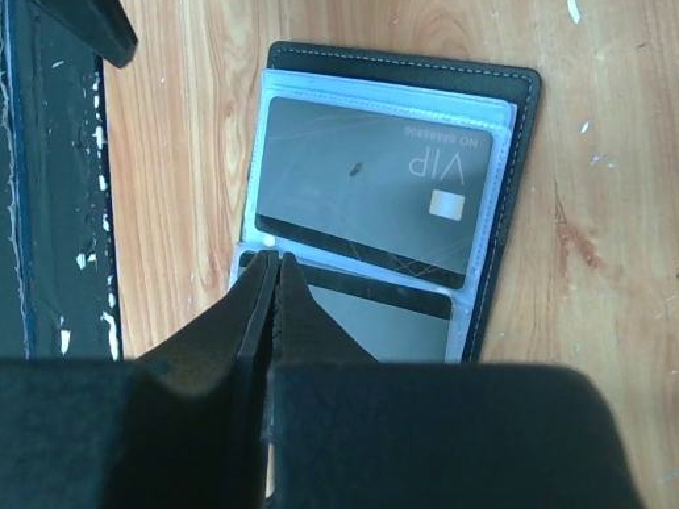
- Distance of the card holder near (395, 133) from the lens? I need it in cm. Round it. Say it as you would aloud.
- Twenty centimetres
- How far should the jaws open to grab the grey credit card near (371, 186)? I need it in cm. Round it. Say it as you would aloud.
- Five centimetres
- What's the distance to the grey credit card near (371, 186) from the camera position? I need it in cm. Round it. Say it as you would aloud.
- Twenty centimetres
